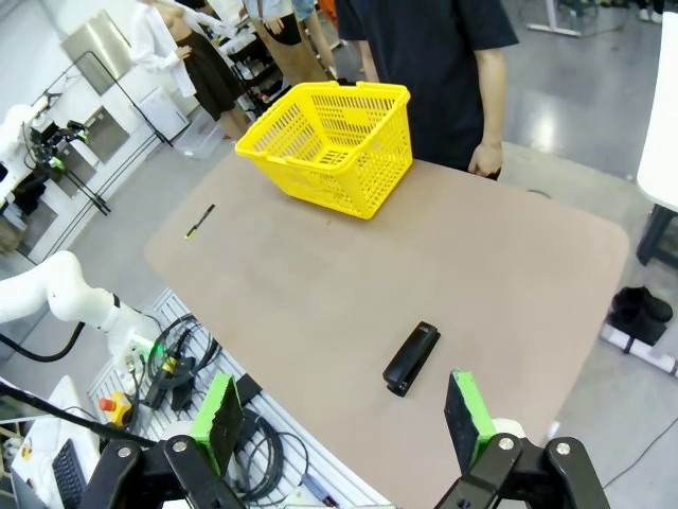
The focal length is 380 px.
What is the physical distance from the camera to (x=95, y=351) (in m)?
2.47

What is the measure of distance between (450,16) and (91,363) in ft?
9.85

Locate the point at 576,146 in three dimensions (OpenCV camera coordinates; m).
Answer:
(1.371, -0.688, 1.840)

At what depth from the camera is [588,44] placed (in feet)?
7.48

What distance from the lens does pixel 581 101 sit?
2012 millimetres

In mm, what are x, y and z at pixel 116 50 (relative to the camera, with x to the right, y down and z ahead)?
(-2577, -2496, 3402)

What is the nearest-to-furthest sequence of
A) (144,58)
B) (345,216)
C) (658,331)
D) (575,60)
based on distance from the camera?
(345,216), (658,331), (144,58), (575,60)

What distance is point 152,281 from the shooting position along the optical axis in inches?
102.98

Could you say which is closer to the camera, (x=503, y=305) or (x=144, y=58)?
(x=503, y=305)

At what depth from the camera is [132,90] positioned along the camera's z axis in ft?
12.37

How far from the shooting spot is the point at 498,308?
1.921 feet

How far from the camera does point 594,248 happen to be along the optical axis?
56.1cm

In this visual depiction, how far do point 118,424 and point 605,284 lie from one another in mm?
1208

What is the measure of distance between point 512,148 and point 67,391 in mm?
2456

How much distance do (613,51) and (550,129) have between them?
4.203 feet

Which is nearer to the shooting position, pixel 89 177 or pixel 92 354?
pixel 92 354

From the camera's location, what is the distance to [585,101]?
1997 mm
